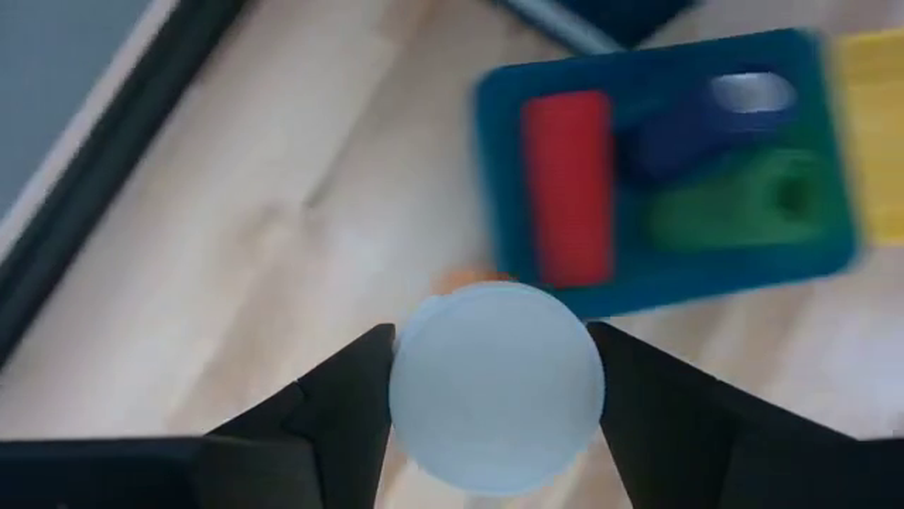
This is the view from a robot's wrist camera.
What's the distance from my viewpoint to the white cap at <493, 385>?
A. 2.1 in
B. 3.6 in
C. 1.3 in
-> B. 3.6 in
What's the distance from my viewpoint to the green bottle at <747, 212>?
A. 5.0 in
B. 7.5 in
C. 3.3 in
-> B. 7.5 in
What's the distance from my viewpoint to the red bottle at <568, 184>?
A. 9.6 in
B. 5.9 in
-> A. 9.6 in
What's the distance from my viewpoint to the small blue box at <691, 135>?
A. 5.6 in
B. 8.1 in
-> B. 8.1 in
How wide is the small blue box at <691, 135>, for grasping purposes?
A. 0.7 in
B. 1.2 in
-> B. 1.2 in
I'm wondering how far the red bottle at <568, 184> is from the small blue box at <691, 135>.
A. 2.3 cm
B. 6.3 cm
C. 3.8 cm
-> B. 6.3 cm
